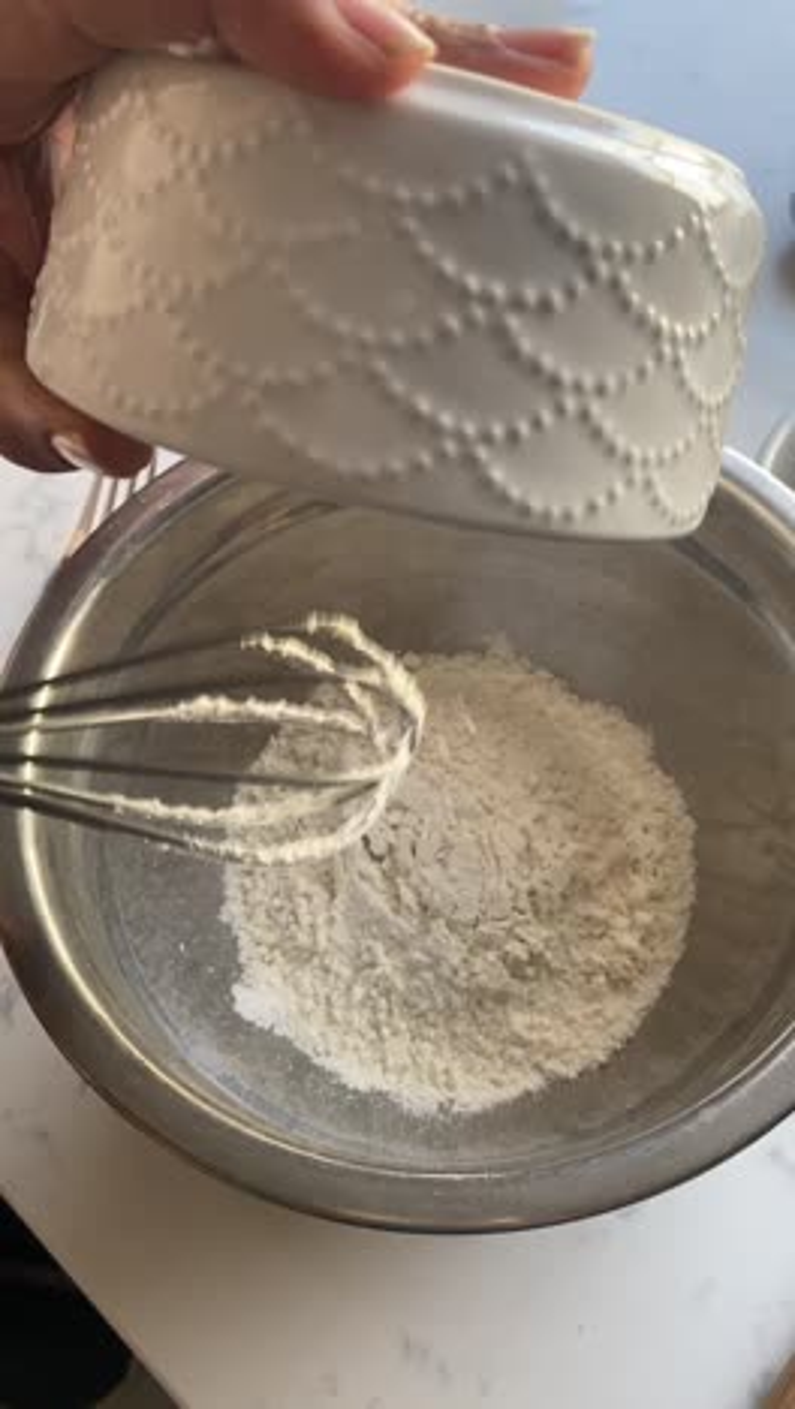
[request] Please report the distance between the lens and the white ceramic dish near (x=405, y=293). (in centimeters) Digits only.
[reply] 32.9
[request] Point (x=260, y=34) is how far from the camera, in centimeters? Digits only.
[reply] 33.0
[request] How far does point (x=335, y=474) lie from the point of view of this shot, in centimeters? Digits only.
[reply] 33.3
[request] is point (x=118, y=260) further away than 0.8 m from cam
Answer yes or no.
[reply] No
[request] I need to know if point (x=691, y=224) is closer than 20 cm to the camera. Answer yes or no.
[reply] No
